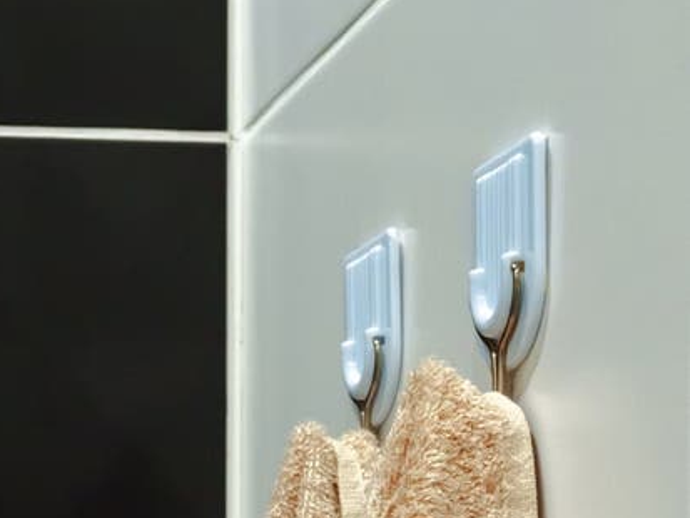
How far into the scene is the white plastic hook at (x=510, y=253), counting from the camera in inches? Number only.

28.2

I want the depth gap: how far behind pixel (x=400, y=473) is pixel (x=109, y=139) in inches? Number only.

15.5

Which of pixel (x=530, y=330) or pixel (x=19, y=405) is the shorter distance from the camera?

pixel (x=530, y=330)

